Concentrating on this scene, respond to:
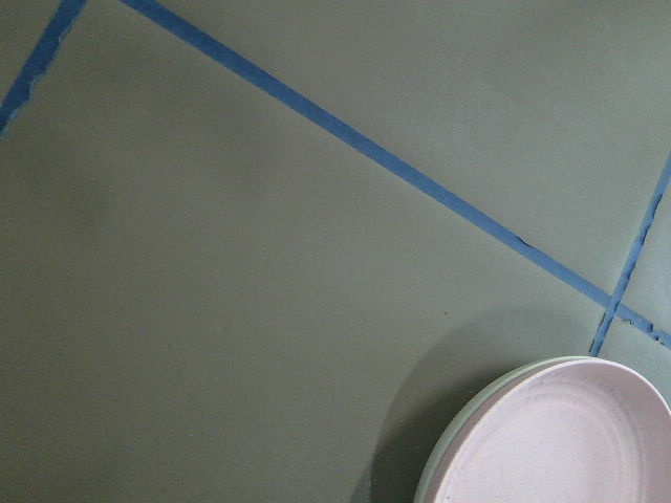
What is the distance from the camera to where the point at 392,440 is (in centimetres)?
31.1

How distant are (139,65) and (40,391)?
0.572 ft

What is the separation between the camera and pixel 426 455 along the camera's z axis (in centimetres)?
31.9

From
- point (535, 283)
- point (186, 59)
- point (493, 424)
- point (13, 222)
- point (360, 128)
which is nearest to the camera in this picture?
point (13, 222)

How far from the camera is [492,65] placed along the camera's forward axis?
321mm

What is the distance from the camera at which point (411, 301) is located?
310 millimetres

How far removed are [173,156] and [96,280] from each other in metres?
0.076

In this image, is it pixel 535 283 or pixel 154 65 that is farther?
pixel 535 283

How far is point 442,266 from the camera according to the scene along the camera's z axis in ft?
1.040

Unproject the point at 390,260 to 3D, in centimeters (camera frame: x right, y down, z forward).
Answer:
(3.4, 0.4, 30.4)

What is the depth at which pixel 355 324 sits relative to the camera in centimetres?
29.9

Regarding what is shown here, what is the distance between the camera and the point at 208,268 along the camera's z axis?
0.881 ft

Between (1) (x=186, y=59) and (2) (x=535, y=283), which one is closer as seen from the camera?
(1) (x=186, y=59)

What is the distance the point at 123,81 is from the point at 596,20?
12.72 inches

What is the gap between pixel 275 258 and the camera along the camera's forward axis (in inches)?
11.04

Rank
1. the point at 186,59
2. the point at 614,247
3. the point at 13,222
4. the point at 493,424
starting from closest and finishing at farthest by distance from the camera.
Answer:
1. the point at 13,222
2. the point at 186,59
3. the point at 493,424
4. the point at 614,247

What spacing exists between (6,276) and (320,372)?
172 mm

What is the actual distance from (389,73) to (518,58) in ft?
0.321

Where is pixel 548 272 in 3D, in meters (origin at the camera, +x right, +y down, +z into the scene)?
(0.151, 0.013, 0.346)

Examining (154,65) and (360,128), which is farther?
(360,128)

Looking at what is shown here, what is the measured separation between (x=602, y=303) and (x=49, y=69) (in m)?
0.385

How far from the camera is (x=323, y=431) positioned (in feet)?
0.969

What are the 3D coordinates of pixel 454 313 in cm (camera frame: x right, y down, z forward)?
(7.8, 3.9, 32.2)
